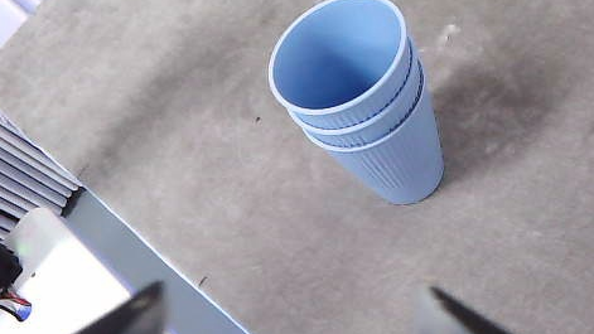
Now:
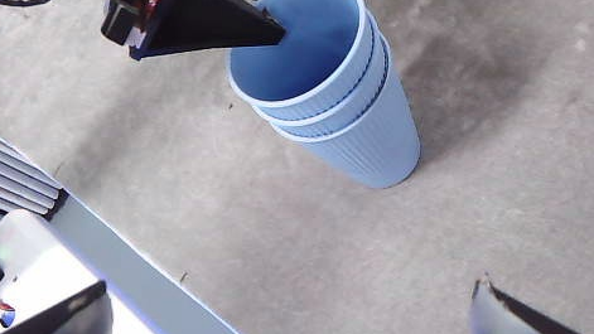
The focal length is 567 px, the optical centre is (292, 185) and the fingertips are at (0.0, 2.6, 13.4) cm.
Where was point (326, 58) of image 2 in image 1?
[365, 72]
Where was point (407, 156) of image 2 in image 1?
[431, 175]
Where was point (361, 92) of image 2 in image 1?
[397, 107]
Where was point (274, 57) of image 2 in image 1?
[314, 68]
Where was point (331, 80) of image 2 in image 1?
[370, 92]
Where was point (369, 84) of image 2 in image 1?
[405, 100]
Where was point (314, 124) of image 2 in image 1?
[349, 134]
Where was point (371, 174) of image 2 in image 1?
[396, 189]
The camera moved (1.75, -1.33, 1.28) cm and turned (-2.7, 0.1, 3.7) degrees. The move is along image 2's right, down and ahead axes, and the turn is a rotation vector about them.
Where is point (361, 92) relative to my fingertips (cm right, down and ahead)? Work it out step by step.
Match in image 1: (397, 107)
Lens distortion: small
Without the rotation = (397, 107) rotated by (2.7, -0.1, -3.7) degrees = (391, 73)
Shift in x = 391 - 361 = 30 px
Pixels from centre = 391 - 292 = 99 px
Depth = (focal length · move right - pixels from centre · move ahead) / shift = (567 · 1.75 - 99 · 1.28) / 30 = (992.25 - 126.72) / 30 = 865.53 / 30 = 28.9 cm
Right of the camera = (x - centre x) · depth / focal length = (361 - 292) · 28.9 / 567 = 3.5 cm
Down from the camera = (y - centre y) · depth / focal length = (92 - 185) · 28.9 / 567 = -4.7 cm
Offset = (right, down, depth) - fingertips = (3.5, -4.7, 28.9) - (0.0, 2.6, 13.4) = (3.5, -7.3, 15.5) cm
Between the fingers? no
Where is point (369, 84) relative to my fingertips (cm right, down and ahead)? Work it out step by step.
Match in image 1: (405, 100)
Lens distortion: small
Without the rotation = (405, 100) rotated by (2.7, -0.1, -3.7) degrees = (398, 65)
Shift in x = 398 - 369 = 29 px
Pixels from centre = 398 - 292 = 106 px
Depth = (focal length · move right - pixels from centre · move ahead) / shift = (567 · 1.75 - 106 · 1.28) / 29 = (992.25 - 135.68) / 29 = 856.57 / 29 = 29.5 cm
Right of the camera = (x - centre x) · depth / focal length = (369 - 292) · 29.5 / 567 = 4.0 cm
Down from the camera = (y - centre y) · depth / focal length = (84 - 185) · 29.5 / 567 = -5.3 cm
Offset = (right, down, depth) - fingertips = (4.0, -5.3, 29.5) - (0.0, 2.6, 13.4) = (4.0, -7.9, 16.1) cm
Between the fingers? no
